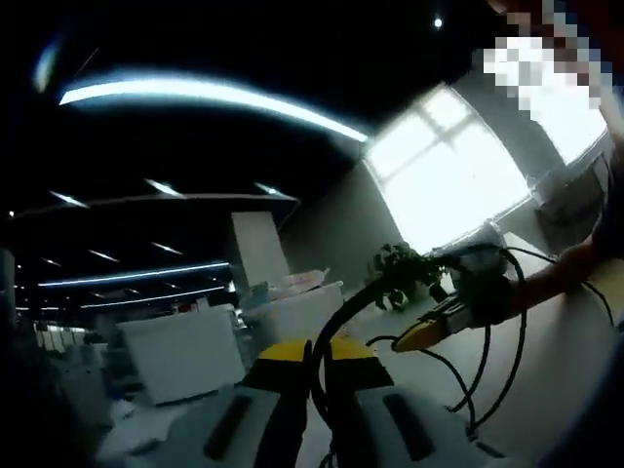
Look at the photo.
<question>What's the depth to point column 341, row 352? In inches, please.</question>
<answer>3.5 in</answer>
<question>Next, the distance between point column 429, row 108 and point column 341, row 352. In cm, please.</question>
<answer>295.5 cm</answer>
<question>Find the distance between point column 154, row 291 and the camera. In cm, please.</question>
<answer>408.9 cm</answer>
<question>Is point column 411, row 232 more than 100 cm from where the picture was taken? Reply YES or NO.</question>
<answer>YES</answer>
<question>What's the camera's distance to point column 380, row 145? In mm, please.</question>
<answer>2656 mm</answer>
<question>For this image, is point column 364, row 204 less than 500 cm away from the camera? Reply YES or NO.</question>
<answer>YES</answer>
